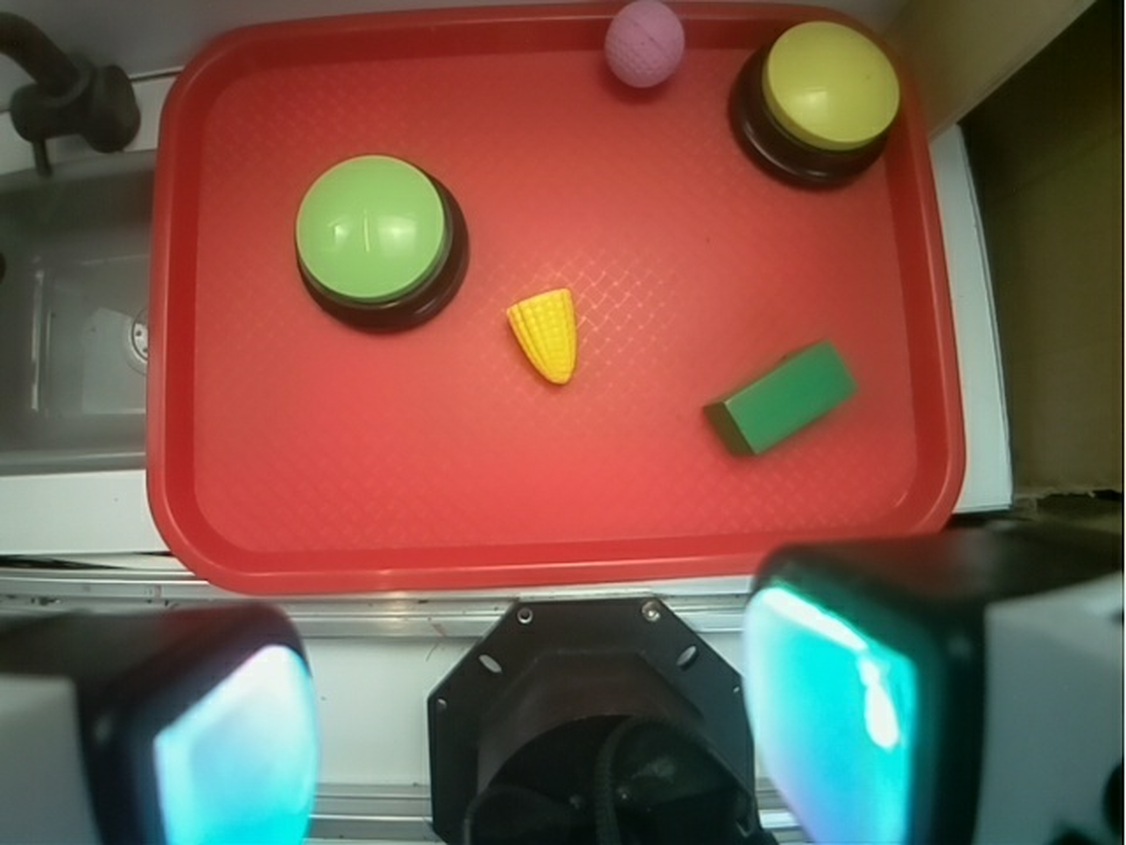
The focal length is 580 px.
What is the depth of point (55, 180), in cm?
29.5
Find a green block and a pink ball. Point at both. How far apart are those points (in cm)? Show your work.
Green block: at (780, 400), depth ≈ 26.8 cm
Pink ball: at (644, 43), depth ≈ 27.7 cm
Gap across the image ≈ 18.8 cm
Depth gap = 27.7 − 26.8 = 0.9 cm
Straight-line distance = √(gap across the image² + depth gap²) = √(18.8² + 0.9²) = 18.8 cm
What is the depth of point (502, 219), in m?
0.299
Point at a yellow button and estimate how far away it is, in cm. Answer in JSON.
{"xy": [829, 87], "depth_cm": 27.3}
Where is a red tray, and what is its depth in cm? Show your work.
Position in the image: (530, 511)
Edge pixels: (152, 310), (945, 279)
Size in pixels = √((945 − 152)² + (310 − 279)²) = 794 px
True size ≈ 40.0 cm
Depth = focal length × true size ÷ size in pixels = 580 × 40.0 ÷ 794 = 29.2 cm
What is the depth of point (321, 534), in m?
0.283
